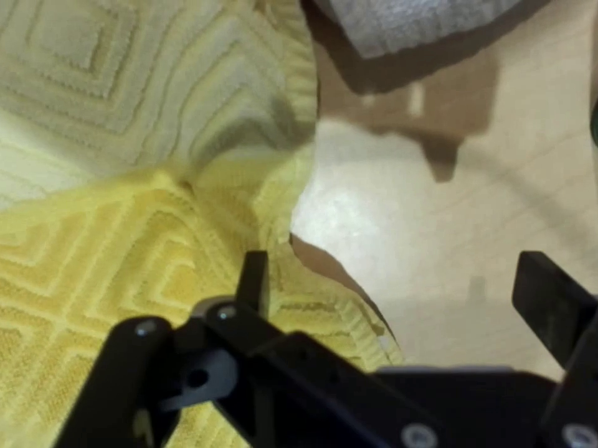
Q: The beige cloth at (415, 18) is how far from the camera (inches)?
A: 5.9
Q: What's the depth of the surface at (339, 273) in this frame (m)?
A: 0.217
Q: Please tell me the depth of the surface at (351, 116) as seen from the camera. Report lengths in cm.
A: 18.9
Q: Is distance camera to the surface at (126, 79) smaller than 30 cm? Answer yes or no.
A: Yes
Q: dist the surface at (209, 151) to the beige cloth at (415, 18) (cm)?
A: 8.6
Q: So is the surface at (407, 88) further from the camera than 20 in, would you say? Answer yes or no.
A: No
